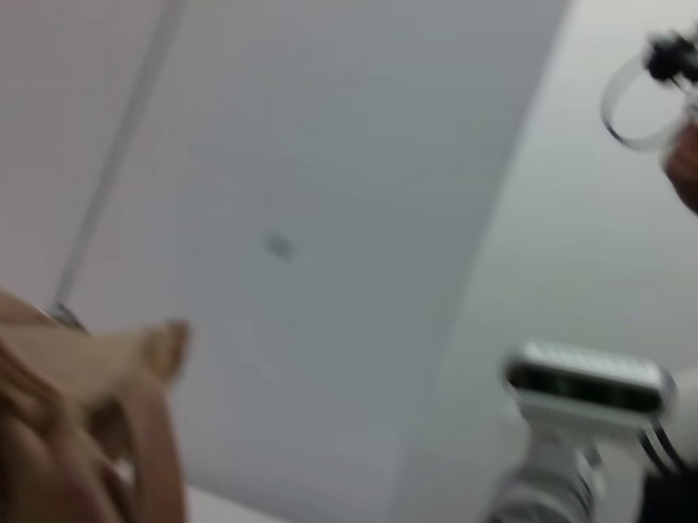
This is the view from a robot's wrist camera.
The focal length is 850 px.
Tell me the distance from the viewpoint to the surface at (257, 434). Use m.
Roughly 0.953m
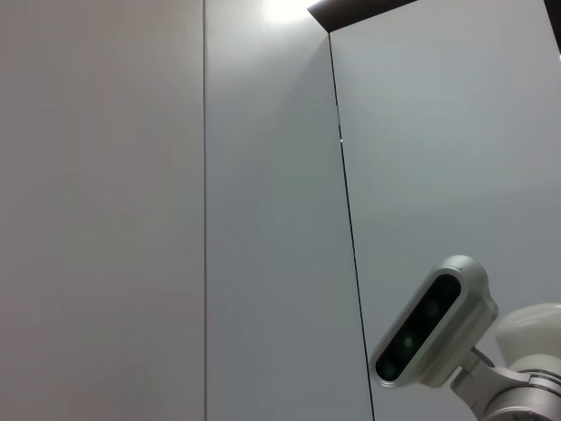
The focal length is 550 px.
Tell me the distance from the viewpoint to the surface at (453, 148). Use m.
Roughly 0.897m
